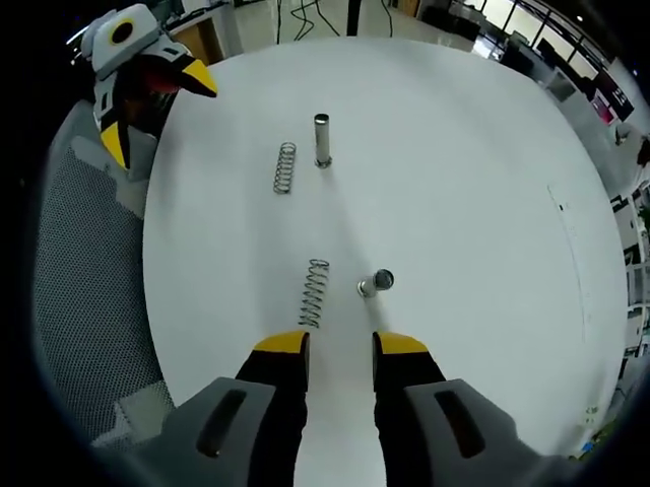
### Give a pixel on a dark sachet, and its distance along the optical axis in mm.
This image doesn't seem to have a dark sachet in it.

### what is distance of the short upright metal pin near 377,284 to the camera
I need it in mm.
The depth of the short upright metal pin near 377,284 is 113 mm.

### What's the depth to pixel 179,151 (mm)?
Measured from the camera, pixel 179,151 is 212 mm away.

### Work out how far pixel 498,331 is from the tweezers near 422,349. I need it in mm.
I can't tell, because I don't see any tweezers.

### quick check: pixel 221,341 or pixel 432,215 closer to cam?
The nearer to the camera, of pixel 221,341 and pixel 432,215, is pixel 221,341.

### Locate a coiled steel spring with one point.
315,292

